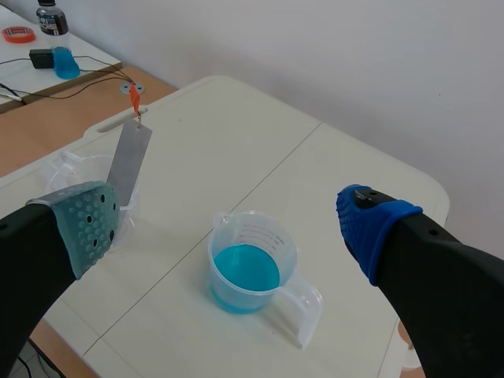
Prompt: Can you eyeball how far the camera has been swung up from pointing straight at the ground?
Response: 43°

